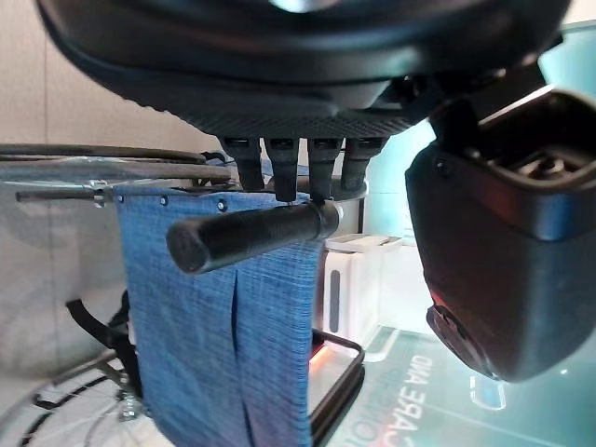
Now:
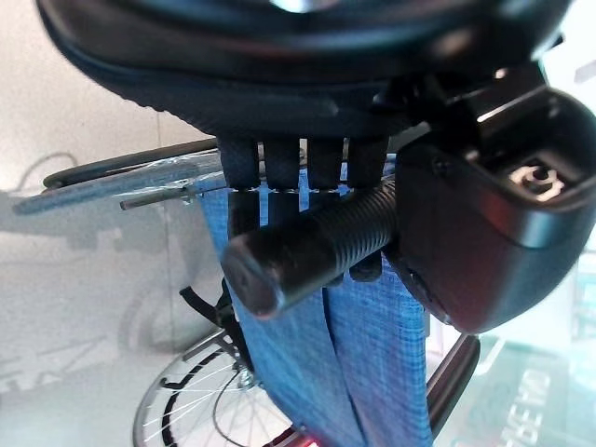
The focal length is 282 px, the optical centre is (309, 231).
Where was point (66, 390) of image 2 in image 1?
out of view
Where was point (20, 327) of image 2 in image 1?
out of view
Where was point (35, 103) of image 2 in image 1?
out of view
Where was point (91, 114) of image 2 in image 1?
out of view
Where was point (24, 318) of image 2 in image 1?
out of view
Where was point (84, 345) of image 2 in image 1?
out of view
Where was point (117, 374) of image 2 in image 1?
out of view
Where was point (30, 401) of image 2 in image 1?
out of view
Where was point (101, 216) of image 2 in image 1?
out of view
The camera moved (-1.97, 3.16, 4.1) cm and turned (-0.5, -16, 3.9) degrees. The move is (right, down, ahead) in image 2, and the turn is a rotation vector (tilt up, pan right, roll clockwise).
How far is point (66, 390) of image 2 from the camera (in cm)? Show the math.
Match in image 1: out of view, so can't triangulate
Estimated depth ≈ 61.7 cm
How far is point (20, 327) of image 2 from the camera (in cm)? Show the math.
Match in image 1: out of view, so can't triangulate
Estimated depth ≈ 55.9 cm
